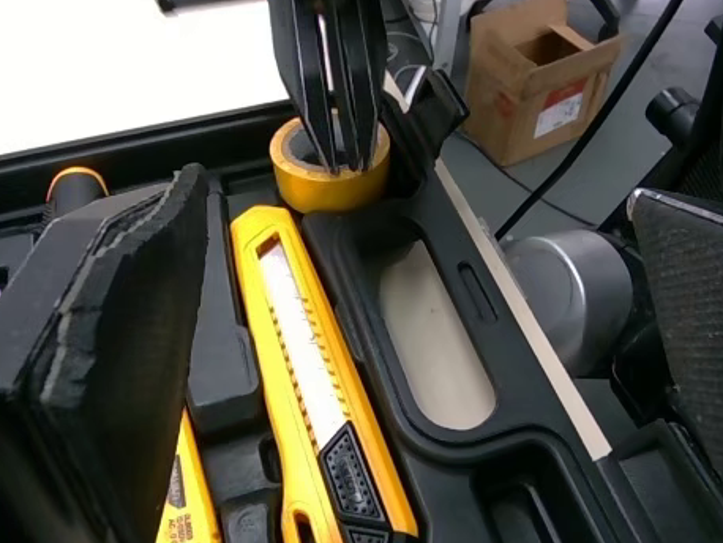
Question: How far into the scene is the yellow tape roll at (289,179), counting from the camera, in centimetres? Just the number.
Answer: 23.0

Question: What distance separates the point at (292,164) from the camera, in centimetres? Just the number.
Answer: 23.1

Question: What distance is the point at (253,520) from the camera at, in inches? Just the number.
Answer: 6.7

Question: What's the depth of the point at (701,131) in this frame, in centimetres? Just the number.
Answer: 53.0

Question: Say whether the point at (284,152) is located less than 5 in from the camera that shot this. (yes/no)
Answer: no

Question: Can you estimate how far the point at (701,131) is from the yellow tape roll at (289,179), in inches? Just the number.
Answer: 17.9

